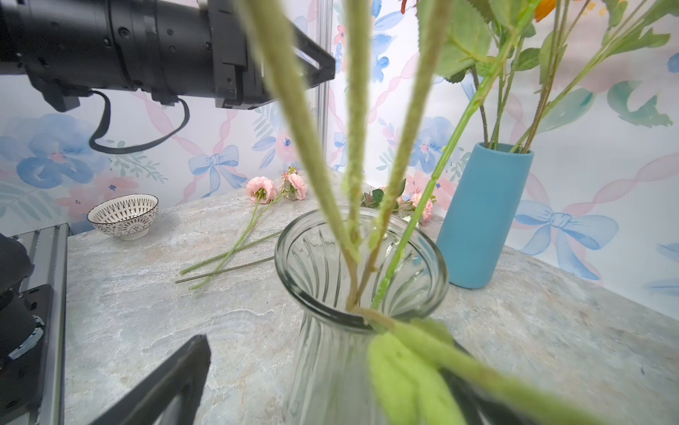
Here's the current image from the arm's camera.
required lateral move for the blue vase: Right.
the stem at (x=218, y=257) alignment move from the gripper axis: Left: 0.190 meters and down: 0.186 meters.
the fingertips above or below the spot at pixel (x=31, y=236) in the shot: Below.
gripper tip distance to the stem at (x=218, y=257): 0.405 meters.
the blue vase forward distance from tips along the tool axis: 0.250 meters.
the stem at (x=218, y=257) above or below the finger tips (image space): Above.
